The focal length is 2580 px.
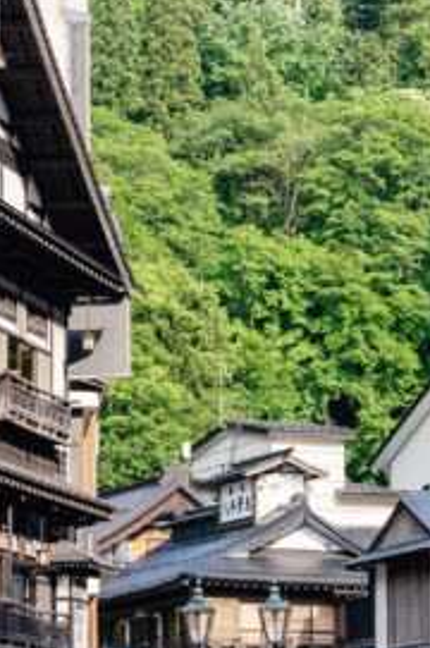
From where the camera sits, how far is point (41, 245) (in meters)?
45.4

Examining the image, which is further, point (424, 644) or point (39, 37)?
point (424, 644)

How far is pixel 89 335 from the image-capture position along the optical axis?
180 ft

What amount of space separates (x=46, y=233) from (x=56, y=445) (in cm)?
524

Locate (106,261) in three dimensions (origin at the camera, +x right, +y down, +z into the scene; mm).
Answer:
(-2073, -1181, 49594)

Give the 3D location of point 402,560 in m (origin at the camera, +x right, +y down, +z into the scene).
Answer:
(5.27, 6.64, 72.35)

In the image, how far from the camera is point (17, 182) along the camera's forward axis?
154 ft

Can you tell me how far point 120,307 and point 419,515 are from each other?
17.5 metres

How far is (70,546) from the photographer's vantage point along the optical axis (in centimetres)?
5290

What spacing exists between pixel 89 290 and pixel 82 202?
2182mm

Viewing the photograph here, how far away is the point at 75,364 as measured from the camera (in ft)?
179

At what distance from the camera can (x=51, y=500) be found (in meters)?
47.6

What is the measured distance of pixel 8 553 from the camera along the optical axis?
153 ft

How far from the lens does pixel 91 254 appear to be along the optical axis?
49486mm

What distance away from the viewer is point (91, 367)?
180 ft

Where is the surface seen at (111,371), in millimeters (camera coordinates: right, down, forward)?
(-2214, 1020, 55203)

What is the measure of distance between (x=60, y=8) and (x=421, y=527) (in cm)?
2042

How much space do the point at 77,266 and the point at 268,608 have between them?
34.4 feet

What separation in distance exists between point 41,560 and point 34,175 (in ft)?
23.8

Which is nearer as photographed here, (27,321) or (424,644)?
(27,321)
